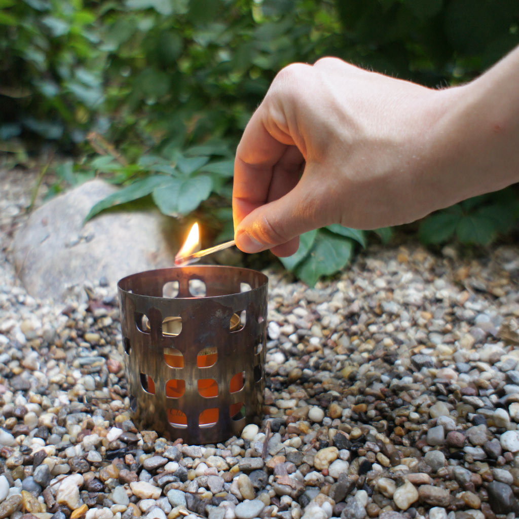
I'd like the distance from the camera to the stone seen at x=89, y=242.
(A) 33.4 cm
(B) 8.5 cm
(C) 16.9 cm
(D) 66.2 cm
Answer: D
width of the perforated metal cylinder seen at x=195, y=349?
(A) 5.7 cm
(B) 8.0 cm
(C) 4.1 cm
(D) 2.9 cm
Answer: B
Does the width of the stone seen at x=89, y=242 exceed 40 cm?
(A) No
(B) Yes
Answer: A
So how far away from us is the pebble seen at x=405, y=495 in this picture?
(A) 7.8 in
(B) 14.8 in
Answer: B
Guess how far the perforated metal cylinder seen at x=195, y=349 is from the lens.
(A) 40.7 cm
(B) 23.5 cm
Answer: A
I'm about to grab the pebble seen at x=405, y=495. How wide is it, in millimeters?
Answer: 11 mm
